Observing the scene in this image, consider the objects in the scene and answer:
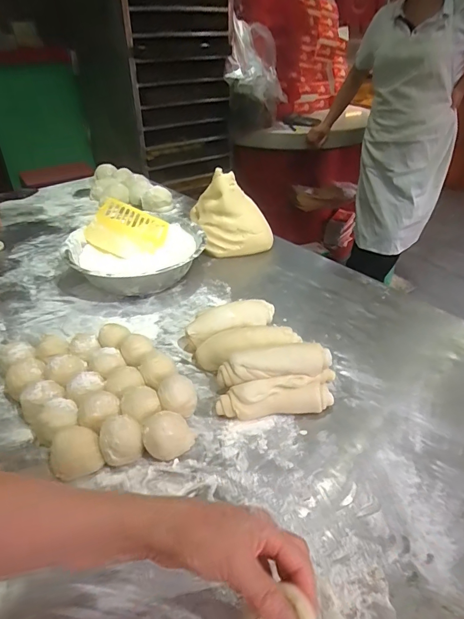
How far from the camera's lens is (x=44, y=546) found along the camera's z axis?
1.003 feet

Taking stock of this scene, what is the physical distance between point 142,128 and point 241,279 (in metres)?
1.248

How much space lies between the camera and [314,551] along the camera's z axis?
0.427 m

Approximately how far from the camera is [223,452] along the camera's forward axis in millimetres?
522

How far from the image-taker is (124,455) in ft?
1.651

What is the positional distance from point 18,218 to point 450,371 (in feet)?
3.794

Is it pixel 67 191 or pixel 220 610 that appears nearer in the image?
pixel 220 610

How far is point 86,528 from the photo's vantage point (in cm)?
31.3

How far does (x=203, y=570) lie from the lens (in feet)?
0.987

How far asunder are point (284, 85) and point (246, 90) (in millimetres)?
278

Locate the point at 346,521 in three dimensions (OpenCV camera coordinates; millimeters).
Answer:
(125, 229, 451)

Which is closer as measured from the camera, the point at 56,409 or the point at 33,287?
the point at 56,409

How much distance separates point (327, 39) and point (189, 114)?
3.168 ft

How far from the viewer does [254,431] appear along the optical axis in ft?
1.799

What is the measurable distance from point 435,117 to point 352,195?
74.4cm

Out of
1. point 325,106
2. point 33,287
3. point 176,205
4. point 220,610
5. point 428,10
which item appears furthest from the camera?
point 325,106

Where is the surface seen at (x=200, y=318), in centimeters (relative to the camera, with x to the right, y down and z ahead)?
(-5.1, 1.5, 67.1)

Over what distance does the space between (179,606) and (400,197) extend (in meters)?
1.732

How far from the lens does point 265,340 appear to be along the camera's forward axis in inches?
23.79

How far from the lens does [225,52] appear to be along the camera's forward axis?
5.832ft

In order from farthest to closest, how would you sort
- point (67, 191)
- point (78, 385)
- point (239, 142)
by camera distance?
point (239, 142) → point (67, 191) → point (78, 385)

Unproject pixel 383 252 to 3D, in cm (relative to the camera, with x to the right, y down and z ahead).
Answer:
(67.9, -25.6, 186.5)

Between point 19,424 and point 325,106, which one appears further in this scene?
point 325,106
